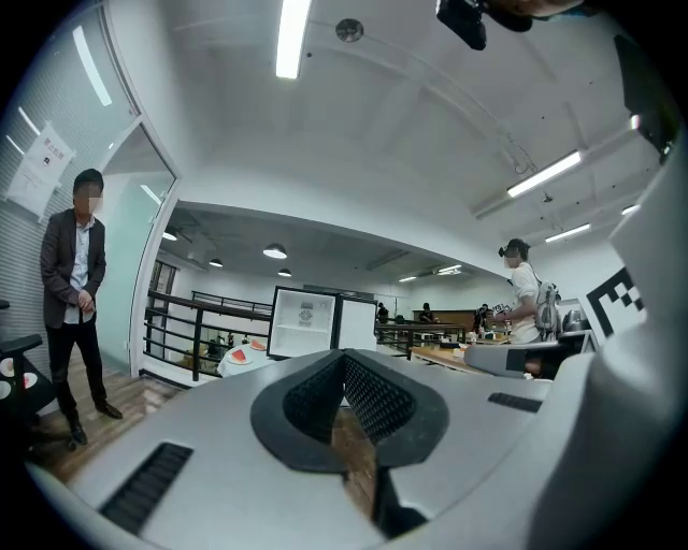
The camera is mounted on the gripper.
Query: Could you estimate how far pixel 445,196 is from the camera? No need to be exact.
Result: 9 feet
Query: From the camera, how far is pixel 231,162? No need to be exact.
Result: 6 feet
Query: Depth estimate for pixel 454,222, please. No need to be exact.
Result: 9 feet
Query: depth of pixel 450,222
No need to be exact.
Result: 9 feet
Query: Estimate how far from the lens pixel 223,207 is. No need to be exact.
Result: 5 feet
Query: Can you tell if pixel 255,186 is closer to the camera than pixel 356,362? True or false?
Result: false
